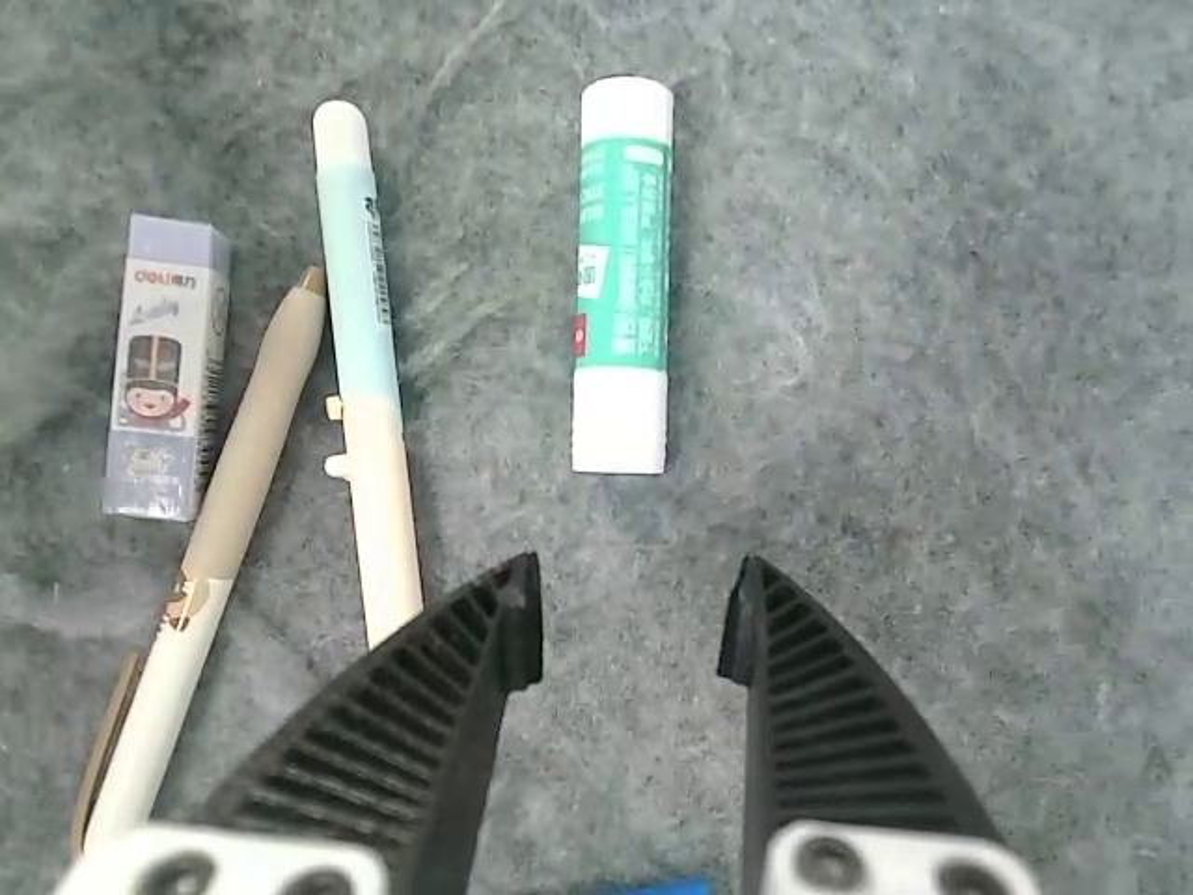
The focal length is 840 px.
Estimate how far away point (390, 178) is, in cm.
18.8
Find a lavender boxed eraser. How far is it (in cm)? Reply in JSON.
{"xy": [166, 362], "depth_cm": 17.1}
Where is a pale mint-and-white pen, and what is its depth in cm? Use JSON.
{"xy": [366, 355], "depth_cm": 17.9}
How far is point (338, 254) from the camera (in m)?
0.180
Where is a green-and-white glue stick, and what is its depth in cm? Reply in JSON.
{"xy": [623, 275], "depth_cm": 17.7}
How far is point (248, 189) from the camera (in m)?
0.185
